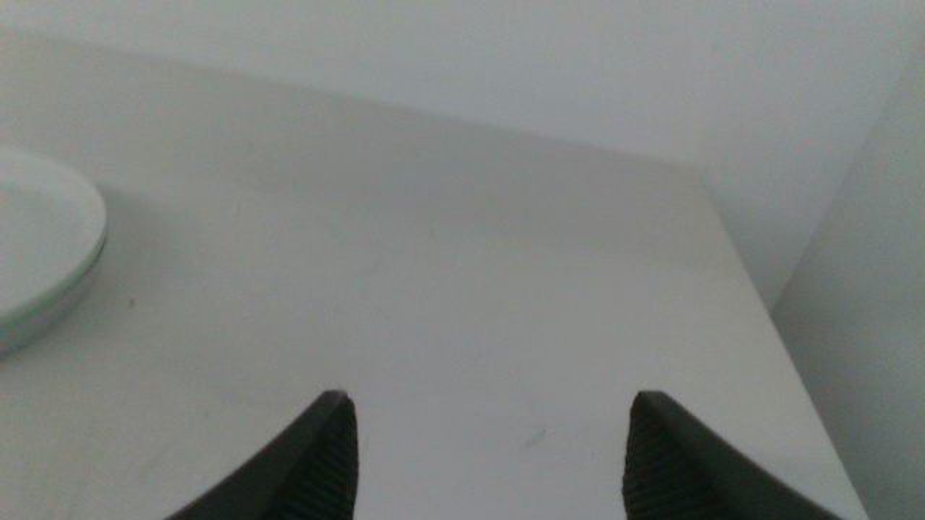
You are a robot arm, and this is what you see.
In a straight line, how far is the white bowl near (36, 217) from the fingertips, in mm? 354
